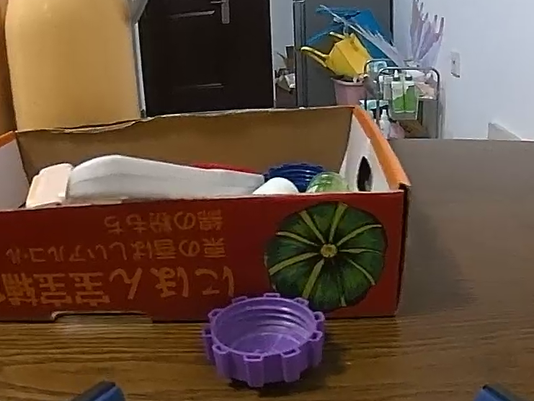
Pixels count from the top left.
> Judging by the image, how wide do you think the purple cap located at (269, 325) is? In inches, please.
That'd be about 2.0 in.
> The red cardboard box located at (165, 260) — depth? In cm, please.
The red cardboard box located at (165, 260) sits about 25.9 cm away.
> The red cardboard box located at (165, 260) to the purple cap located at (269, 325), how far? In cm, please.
6.1 cm or so.
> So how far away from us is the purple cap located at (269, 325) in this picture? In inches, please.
Maybe 10.0 in.
